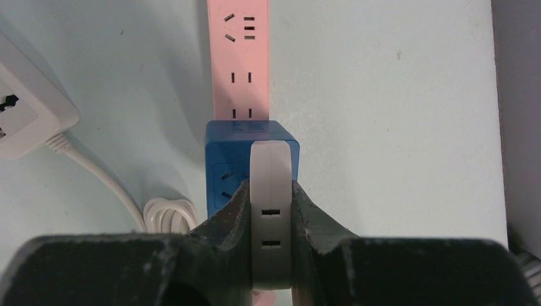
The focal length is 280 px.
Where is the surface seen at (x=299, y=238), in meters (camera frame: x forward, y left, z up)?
(0.083, -0.008, -0.026)

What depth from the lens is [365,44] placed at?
0.834 feet

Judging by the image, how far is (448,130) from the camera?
30.5 cm

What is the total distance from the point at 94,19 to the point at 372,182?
11.61 inches

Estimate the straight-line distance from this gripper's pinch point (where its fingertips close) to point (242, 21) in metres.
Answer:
0.13

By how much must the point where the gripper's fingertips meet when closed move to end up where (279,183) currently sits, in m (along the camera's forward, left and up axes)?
(-0.033, -0.003, 0.004)

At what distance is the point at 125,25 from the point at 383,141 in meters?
0.26

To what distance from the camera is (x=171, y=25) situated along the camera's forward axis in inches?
8.41

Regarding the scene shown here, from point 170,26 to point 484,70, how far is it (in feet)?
1.04

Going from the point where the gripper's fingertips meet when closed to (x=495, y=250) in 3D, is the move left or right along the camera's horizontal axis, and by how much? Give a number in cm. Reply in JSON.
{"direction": "right", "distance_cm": 2.8}

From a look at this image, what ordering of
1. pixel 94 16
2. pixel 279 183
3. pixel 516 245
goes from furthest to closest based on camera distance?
pixel 516 245 → pixel 94 16 → pixel 279 183

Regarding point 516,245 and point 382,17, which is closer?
point 382,17

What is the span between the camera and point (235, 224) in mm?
86

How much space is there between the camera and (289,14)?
23.2 cm

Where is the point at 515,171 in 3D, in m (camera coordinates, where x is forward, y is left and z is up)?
(0.348, -0.312, -0.022)

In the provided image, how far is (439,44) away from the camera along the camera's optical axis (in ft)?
0.89

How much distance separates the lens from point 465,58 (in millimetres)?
281

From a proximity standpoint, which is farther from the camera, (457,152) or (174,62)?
(457,152)

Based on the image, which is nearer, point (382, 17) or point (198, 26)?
point (198, 26)

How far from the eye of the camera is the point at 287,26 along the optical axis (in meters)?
0.23

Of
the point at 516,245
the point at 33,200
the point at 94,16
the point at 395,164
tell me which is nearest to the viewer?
the point at 94,16

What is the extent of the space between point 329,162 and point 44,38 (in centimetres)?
25.8

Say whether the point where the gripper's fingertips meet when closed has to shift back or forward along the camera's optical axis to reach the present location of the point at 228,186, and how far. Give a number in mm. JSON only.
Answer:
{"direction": "forward", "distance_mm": 25}

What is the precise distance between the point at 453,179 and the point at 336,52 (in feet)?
0.71

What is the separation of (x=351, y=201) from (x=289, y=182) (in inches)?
8.21

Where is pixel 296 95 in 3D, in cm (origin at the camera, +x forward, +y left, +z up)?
(25.6, -2.3, 5.4)

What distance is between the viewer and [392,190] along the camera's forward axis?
12.34 inches
